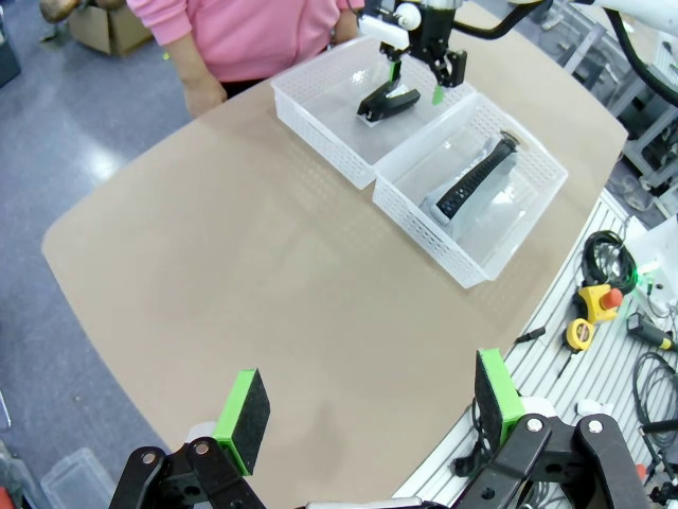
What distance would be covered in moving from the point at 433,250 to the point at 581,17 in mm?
3774

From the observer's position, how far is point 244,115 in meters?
0.59

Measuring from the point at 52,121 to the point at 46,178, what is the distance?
0.40m

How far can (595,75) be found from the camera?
2060mm

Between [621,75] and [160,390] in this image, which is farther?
[621,75]

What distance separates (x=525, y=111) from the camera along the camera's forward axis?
2.389ft

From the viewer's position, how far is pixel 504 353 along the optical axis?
0.51 m

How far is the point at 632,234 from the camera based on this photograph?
81.7 centimetres

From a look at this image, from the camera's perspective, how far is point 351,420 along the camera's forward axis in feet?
1.47

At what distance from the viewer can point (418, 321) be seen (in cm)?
51.1

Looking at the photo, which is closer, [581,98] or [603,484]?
[603,484]

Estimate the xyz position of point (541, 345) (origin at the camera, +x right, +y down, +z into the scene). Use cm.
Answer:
(39.5, 16.5, 67.7)

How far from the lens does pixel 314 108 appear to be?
619 millimetres

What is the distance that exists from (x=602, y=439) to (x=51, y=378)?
64.91 inches

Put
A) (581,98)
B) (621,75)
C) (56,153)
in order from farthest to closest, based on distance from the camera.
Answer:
(621,75) → (56,153) → (581,98)

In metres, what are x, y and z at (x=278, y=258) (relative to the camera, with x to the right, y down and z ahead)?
(-0.085, -0.004, 0.511)

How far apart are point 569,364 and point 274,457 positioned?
1.968 ft
